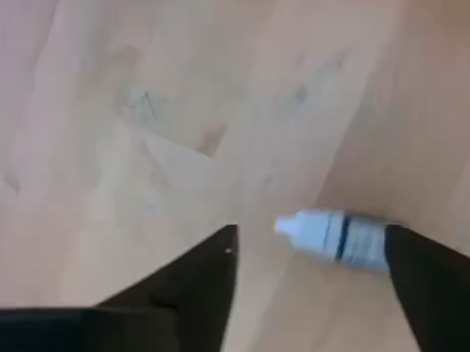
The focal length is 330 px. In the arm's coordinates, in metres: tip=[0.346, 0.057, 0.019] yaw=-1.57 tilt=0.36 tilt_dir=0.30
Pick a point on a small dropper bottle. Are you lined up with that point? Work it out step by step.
Small dropper bottle: pixel (341, 239)
Spot straight below the gripper: (311, 227)
Error right in the picture ≈ 0.011 m
Error up in the picture ≈ -0.004 m
Picture right, in the arm's axes = (cos(yaw), sin(yaw)) = (cos(-1.57), sin(-1.57)) = (0.001, -1.000)
Picture up, in the arm's axes = (-sin(yaw), cos(yaw)) = (1.000, 0.001)
Move = error right × picture right + error up × picture up = 0.011 × (0.001, -1.000) + (-0.004) × (1.000, 0.001) = (-0.004, -0.011) m
New position = tip + move = (0.346, 0.057) + (-0.004, -0.011) = (0.342, 0.046) m
Distance to move = √((-0.004)² + (-0.011)²) = 0.012 m
Lined up (within 0.02 m)? 0.012 < 0.02, so yes
